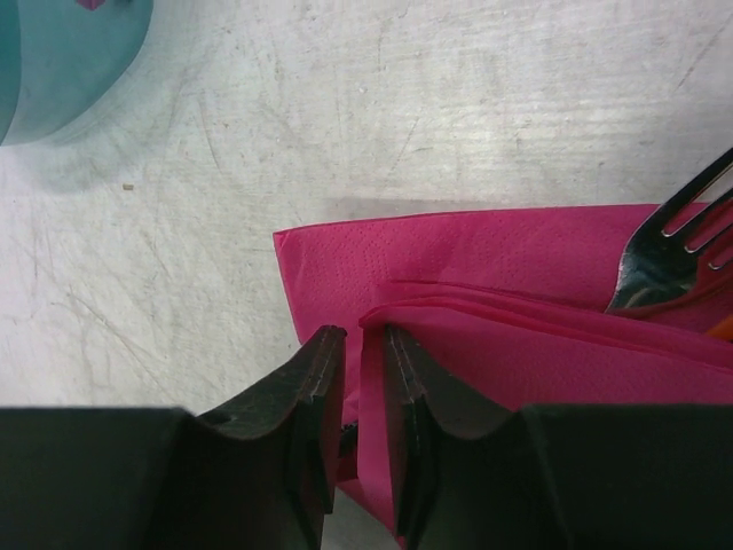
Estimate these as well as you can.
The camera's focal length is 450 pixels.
If the gripper needs to retreat from the orange spoon near (726, 330), does it go right or left from the camera's viewpoint? Answer in JSON.
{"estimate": "left"}
After a horizontal flip (left swapped with right), which half of the image would the part of the paper napkin near (493, 275) be in, left or right? Answer in JSON.
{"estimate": "left"}
Relative to the silver-grey fork near (670, 259), is a leftward gripper move in the camera view a move toward or away from it? Answer in JSON.
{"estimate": "away from"}
The silver-grey fork near (670, 259) would linger in the frame longest under a pan in which direction, left or right? Answer in JSON.
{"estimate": "right"}
